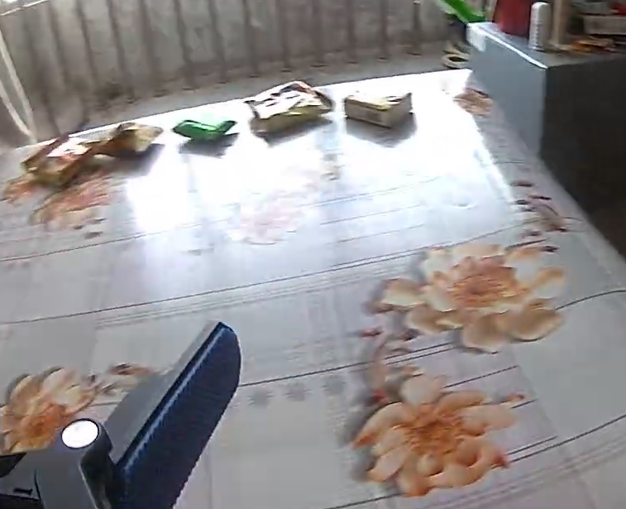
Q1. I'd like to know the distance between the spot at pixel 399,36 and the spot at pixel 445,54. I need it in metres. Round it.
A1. 0.22

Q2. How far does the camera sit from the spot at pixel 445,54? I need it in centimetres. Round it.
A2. 203

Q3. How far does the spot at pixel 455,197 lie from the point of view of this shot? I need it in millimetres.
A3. 425

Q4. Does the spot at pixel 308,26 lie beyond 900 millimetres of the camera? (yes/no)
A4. Yes.

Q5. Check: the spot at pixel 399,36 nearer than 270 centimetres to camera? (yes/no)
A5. Yes.

